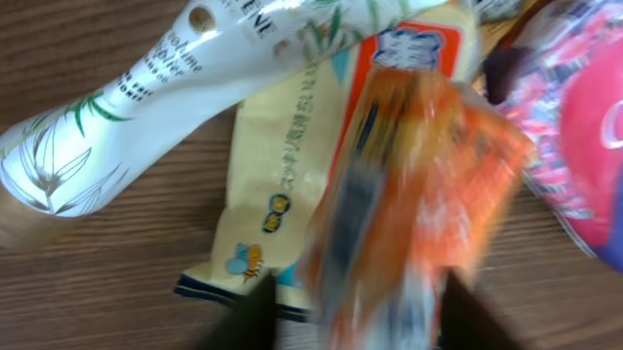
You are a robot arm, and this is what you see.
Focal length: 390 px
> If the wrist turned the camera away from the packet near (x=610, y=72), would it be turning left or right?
left
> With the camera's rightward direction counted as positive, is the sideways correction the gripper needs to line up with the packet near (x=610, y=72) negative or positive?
positive
